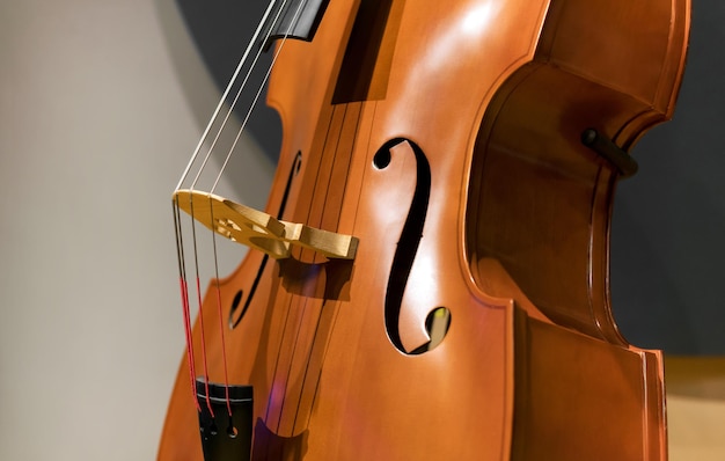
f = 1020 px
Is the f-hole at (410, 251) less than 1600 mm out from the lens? Yes.
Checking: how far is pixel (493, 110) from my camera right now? The camera is 915 mm from pixel (493, 110).
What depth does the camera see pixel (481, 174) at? About 913 mm from the camera.
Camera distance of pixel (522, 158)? Estimated at 955 mm.
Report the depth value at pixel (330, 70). Roughly 1070 mm from the viewpoint.
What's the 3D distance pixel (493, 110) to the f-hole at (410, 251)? About 148 mm, straight-line.
